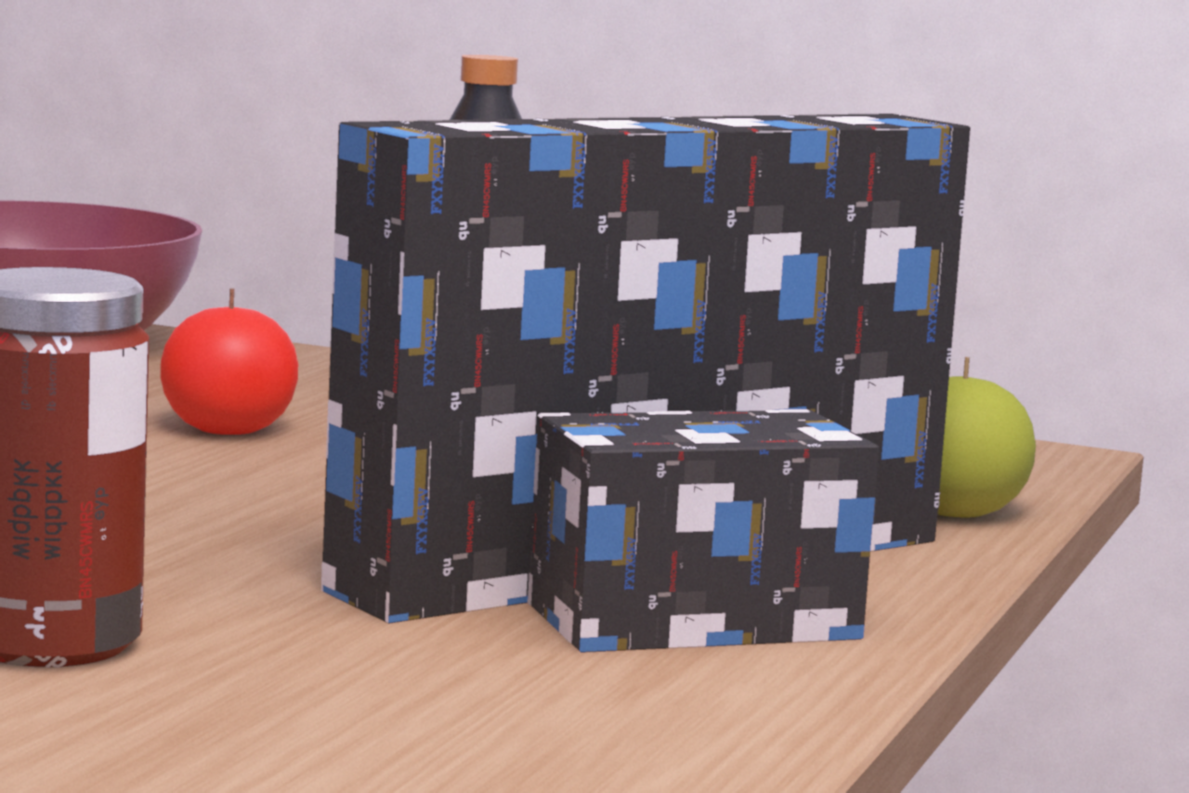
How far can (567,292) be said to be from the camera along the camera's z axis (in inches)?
40.93

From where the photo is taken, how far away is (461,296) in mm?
1009

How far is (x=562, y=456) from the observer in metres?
1.013

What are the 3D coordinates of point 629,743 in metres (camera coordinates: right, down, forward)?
(0.012, 0.119, 0.898)

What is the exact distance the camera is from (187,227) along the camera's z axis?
1547 mm

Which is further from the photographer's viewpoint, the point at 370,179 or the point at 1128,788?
the point at 1128,788

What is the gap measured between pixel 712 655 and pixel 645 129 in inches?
8.44

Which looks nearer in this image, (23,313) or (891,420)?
(23,313)

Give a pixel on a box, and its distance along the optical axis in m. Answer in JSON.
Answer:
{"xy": [619, 316], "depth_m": 1.058}

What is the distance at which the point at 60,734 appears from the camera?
2.865 ft

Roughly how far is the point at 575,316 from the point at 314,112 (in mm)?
913

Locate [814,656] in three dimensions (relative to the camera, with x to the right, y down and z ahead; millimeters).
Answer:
(84, 100, 1009)

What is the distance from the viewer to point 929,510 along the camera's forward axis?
46.74 inches

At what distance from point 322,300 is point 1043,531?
83.6cm

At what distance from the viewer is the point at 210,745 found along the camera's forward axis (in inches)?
34.33

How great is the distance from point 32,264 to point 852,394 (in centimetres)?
50.1

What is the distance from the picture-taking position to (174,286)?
148.7cm

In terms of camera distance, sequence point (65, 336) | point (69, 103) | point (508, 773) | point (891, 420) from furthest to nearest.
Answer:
point (69, 103)
point (891, 420)
point (65, 336)
point (508, 773)
